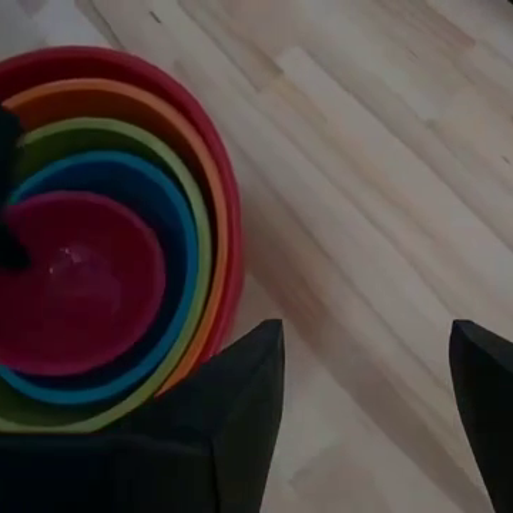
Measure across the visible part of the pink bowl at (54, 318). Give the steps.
Physical size: about 11.5 cm
Edges: (6, 365), (121, 207)
Size in pixels = sqrt((121 - 6)^2 + (365 - 207)^2) = 195 px
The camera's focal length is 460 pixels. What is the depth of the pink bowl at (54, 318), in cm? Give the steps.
Depth = focal length * physical size / size in pixels = 460 * 11.5 / 195 = 27.1 cm
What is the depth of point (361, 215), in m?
0.328
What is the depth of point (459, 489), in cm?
27.6
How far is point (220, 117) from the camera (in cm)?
37.0
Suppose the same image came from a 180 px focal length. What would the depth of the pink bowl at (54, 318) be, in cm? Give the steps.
Depth = focal length * physical size / size in pixels = 180 * 11.5 / 195 = 10.6 cm
